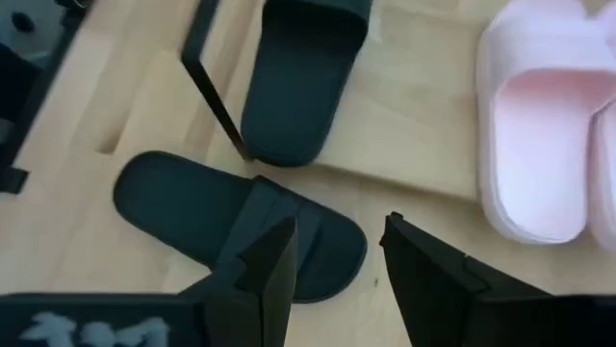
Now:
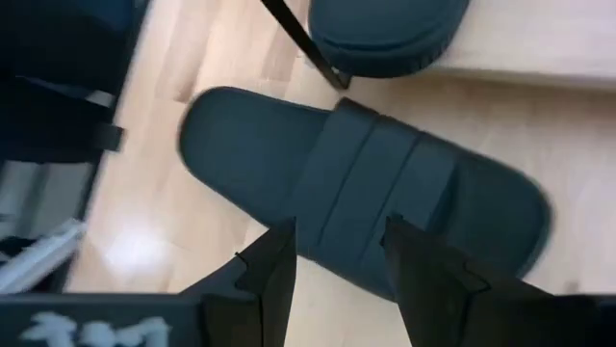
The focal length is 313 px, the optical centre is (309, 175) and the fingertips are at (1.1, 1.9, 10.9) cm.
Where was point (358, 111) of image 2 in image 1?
[270, 184]
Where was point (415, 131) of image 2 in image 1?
[300, 199]
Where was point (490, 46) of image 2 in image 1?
[339, 155]
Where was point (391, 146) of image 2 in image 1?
[287, 208]
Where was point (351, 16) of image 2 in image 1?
[269, 132]
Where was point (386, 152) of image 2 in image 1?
[284, 211]
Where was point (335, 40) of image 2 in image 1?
[263, 148]
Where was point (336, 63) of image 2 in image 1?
[258, 156]
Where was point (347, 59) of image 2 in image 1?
[268, 158]
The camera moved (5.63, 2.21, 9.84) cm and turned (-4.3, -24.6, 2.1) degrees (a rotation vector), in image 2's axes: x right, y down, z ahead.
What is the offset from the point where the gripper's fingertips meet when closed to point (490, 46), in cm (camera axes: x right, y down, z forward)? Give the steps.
In image 1: (339, 155)
Lens distortion: small
With the camera's turn undone = (339, 155) rotated by (4.3, 24.6, -2.1) degrees = (490, 122)
Parallax in y = 122 - 46 = 76 px
Pixels from centre = 122 - 175 = -53 px
Depth = (focal length * move down - pixels from centre * move ahead) / parallax = (313 * 2.21 - (-53) * 9.84) / 76 = (691.73 - (-521.52)) / 76 = 1213.25 / 76 = 16.0 cm
Right of the camera = (x - centre x) * depth / focal length = (490 - 309) * 16.0 / 313 = 9.3 cm
Down from the camera = (y - centre y) * depth / focal length = (46 - 175) * 16.0 / 313 = -6.6 cm
From the fingertips = (right, down, depth) - fingertips = (9.3, -6.6, 16.0) - (1.1, 1.9, 10.9) = (8.2, -8.5, 5.1) cm
Would the fingertips close on that exact spot? no
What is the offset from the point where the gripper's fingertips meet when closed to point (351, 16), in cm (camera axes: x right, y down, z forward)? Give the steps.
In image 1: (269, 132)
Lens distortion: small
With the camera's turn undone = (269, 132) rotated by (4.3, 24.6, -2.1) degrees = (405, 104)
Parallax in y = 104 - 16 = 88 px
Pixels from centre = 104 - 175 = -71 px
Depth = (focal length * move down - pixels from centre * move ahead) / parallax = (313 * 2.21 - (-71) * 9.84) / 88 = (691.73 - (-698.64)) / 88 = 1390.37 / 88 = 15.8 cm
Right of the camera = (x - centre x) * depth / focal length = (351 - 309) * 15.8 / 313 = 2.1 cm
Down from the camera = (y - centre y) * depth / focal length = (16 - 175) * 15.8 / 313 = -8.0 cm
From the fingertips = (right, down, depth) - fingertips = (2.1, -8.0, 15.8) - (1.1, 1.9, 10.9) = (1.0, -9.9, 4.9) cm
Would the fingertips close on that exact spot? no
